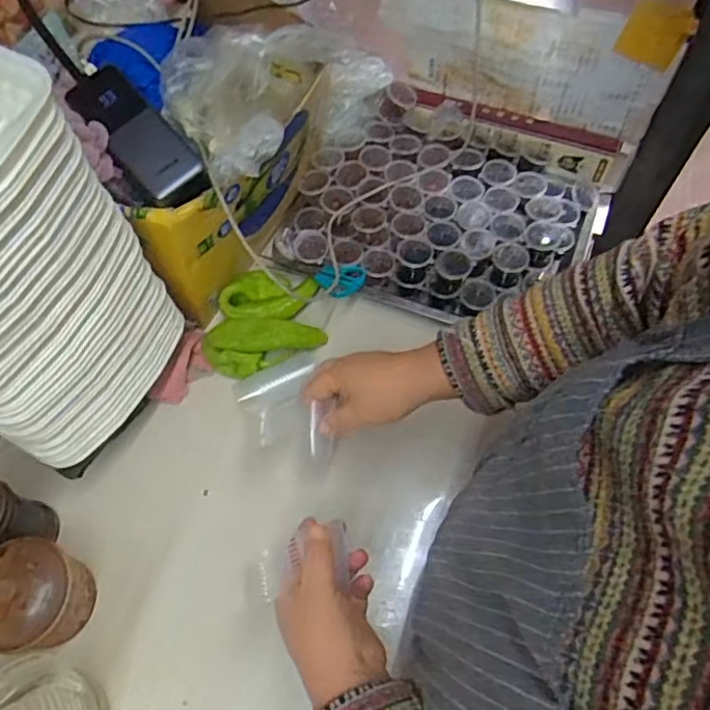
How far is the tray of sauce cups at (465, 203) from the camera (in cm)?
72.4
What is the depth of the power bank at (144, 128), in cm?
52.3
